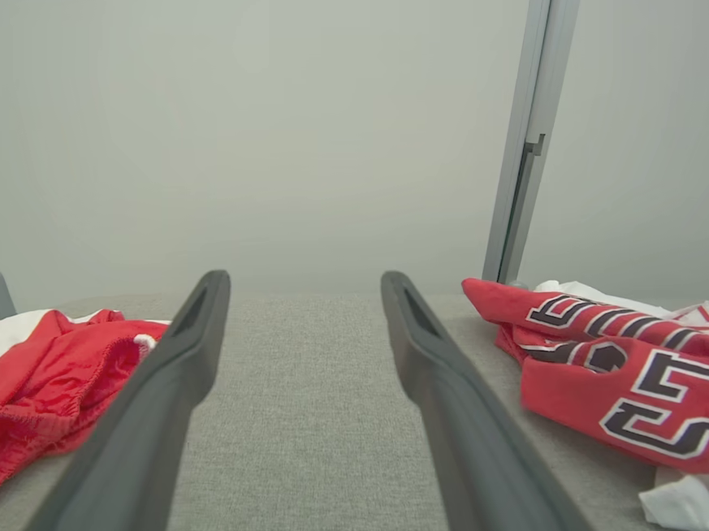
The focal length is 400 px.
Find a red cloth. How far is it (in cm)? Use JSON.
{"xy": [687, 391], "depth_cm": 19.1}
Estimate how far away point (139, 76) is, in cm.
62.3
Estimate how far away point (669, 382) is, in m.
0.195
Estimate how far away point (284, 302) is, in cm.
43.7
